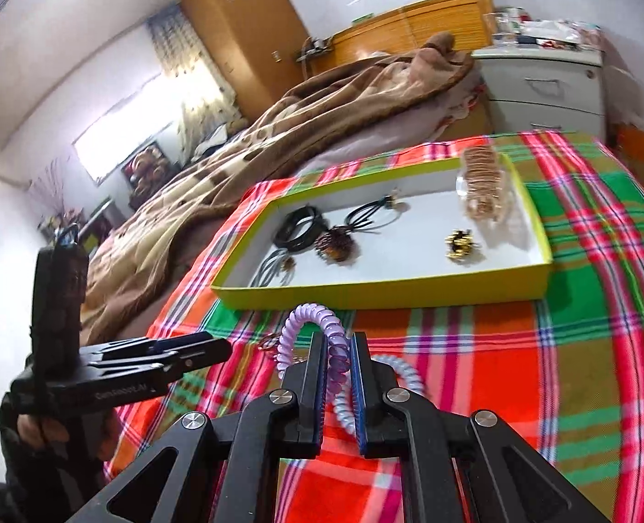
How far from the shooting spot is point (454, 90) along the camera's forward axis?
24.97 inches

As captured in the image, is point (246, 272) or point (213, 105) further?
point (213, 105)

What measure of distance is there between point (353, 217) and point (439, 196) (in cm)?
9.1

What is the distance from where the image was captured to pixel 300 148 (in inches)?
23.52

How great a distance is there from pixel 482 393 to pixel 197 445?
136 millimetres

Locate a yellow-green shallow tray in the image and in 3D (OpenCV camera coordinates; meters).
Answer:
(383, 290), at (0.039, 0.018, 0.174)

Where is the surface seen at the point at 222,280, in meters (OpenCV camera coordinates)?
(-0.099, 0.018, 0.270)

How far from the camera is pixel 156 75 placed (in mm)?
1817

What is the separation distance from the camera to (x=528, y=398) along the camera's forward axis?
10.4cm

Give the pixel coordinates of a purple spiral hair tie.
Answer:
(307, 324)

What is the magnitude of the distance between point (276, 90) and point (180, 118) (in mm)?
962

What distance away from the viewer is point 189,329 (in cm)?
27.7

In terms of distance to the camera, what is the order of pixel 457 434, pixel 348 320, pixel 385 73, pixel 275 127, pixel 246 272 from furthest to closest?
pixel 275 127 > pixel 385 73 > pixel 246 272 > pixel 348 320 > pixel 457 434

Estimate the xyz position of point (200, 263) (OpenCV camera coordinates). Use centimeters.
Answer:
(-17.4, 0.1, 38.0)

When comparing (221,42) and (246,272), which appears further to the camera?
(221,42)

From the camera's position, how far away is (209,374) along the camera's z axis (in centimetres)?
21.6

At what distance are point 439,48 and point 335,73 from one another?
0.67m

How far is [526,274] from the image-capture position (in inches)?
5.07

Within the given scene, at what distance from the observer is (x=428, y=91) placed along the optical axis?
1.992 ft
